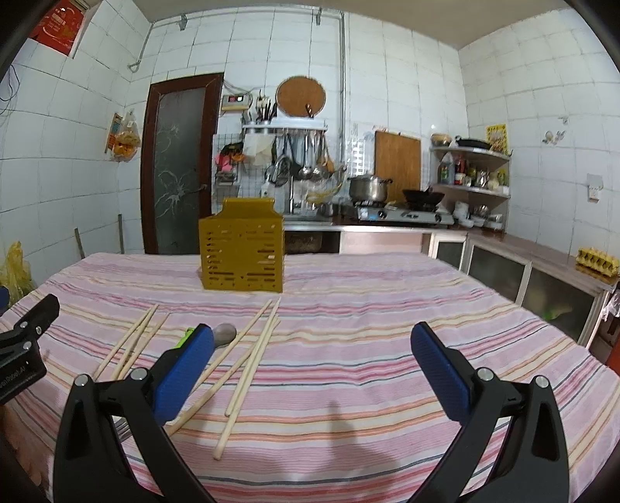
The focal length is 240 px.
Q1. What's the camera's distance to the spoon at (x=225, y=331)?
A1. In camera coordinates, the spoon at (x=225, y=331) has a depth of 27.0cm.

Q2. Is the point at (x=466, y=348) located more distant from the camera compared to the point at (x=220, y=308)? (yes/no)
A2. No

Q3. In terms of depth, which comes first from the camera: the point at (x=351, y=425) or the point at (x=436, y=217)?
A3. Of the point at (x=351, y=425) and the point at (x=436, y=217), the lower depth value goes to the point at (x=351, y=425).

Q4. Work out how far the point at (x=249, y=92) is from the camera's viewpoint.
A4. The camera sees the point at (x=249, y=92) at a depth of 143.4cm.

